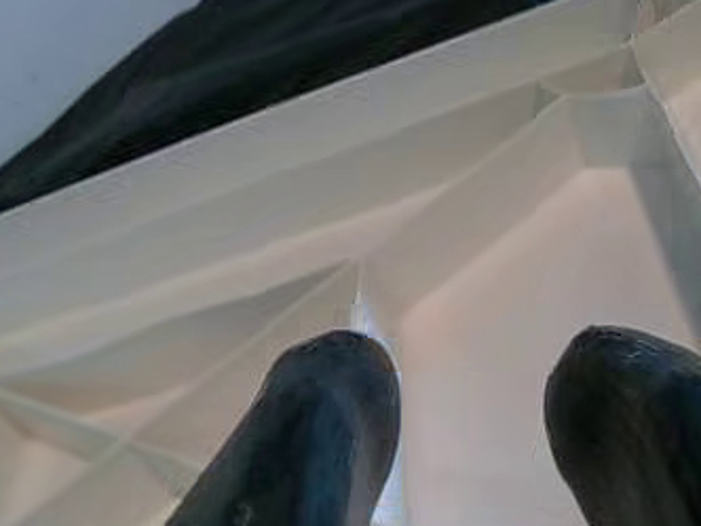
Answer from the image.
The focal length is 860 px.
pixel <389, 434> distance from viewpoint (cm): 9
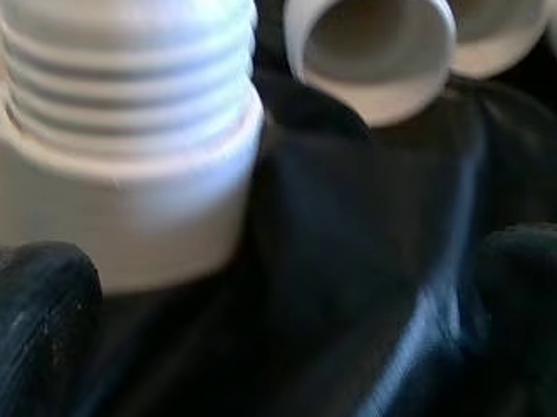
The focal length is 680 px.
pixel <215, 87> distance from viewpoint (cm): 13
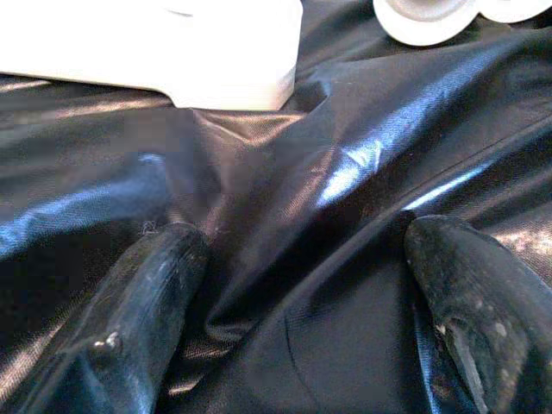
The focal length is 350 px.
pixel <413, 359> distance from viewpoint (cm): 8
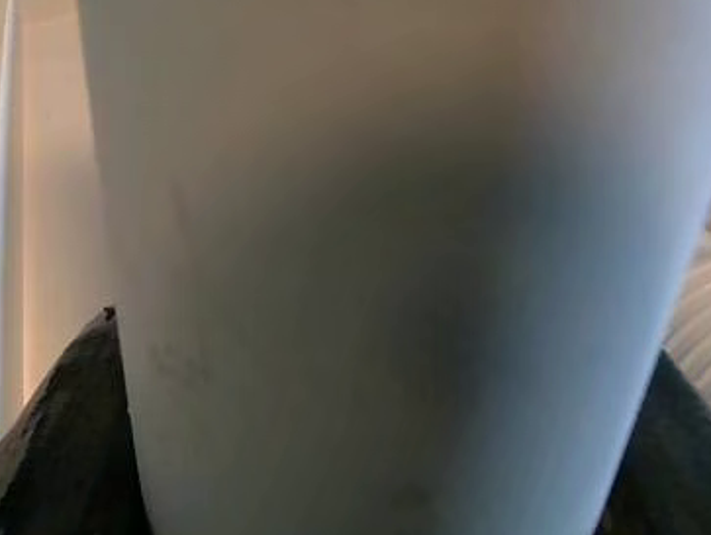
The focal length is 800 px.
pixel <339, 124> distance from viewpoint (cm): 5
